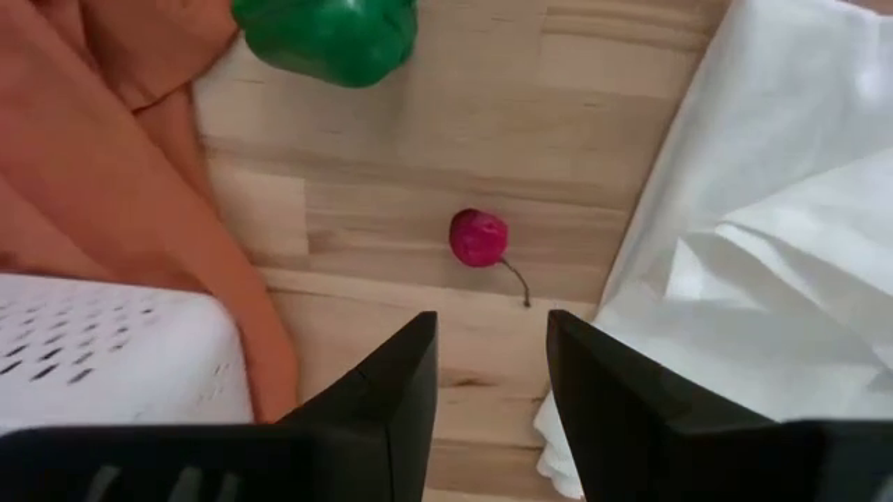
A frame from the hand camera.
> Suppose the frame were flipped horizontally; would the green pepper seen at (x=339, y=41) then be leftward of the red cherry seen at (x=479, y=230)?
no
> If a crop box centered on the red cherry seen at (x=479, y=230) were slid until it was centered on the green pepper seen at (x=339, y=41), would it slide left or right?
left
